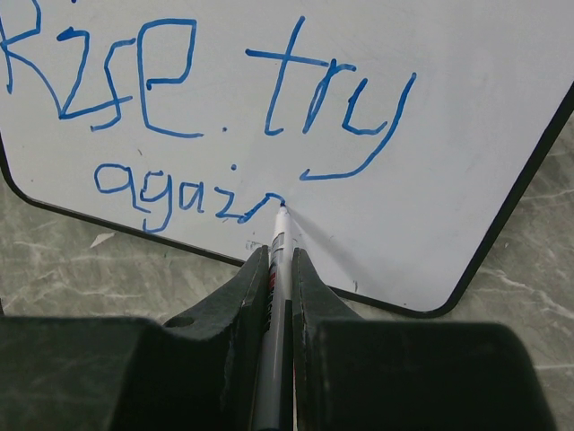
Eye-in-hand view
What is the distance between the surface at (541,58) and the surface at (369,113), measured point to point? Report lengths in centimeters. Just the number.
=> 6.9
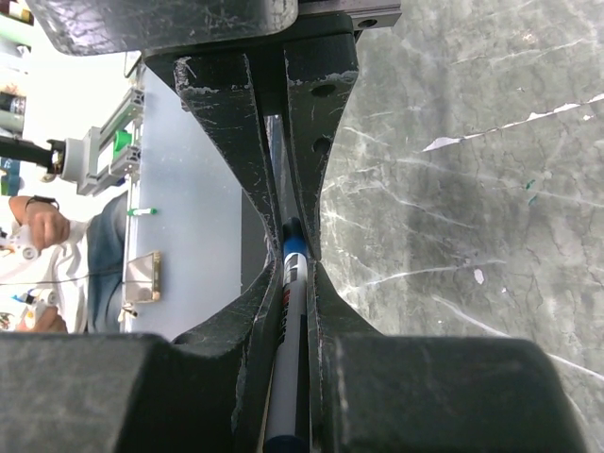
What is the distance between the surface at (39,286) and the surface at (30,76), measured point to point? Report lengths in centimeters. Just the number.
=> 173.6
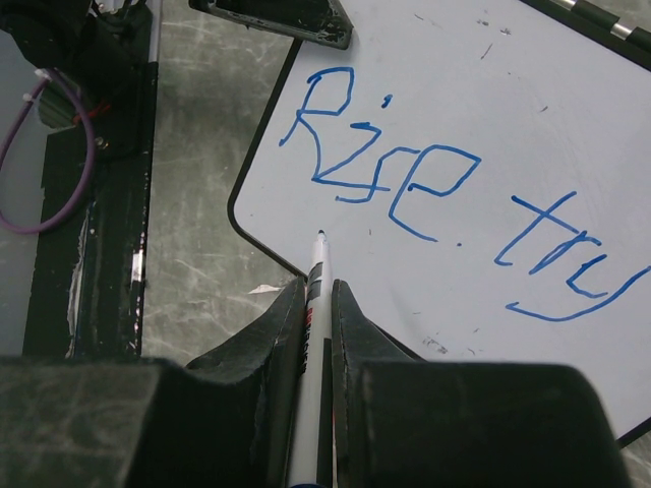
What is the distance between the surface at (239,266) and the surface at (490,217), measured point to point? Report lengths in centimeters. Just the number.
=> 21.3
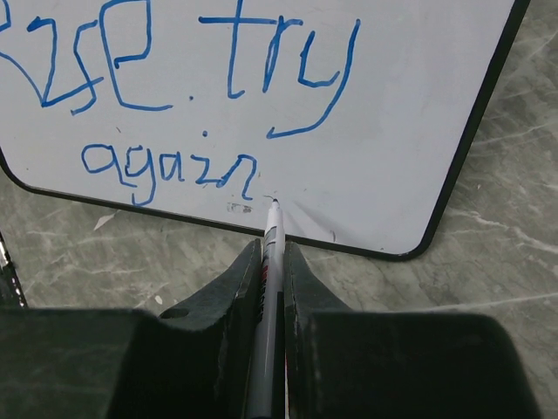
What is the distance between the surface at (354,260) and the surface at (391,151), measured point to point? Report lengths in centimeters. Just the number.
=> 8.5
